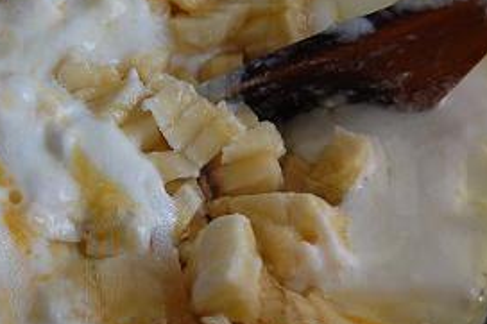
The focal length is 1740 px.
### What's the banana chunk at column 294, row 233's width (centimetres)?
1.8

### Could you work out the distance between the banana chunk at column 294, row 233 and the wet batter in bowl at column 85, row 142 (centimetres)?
4.6

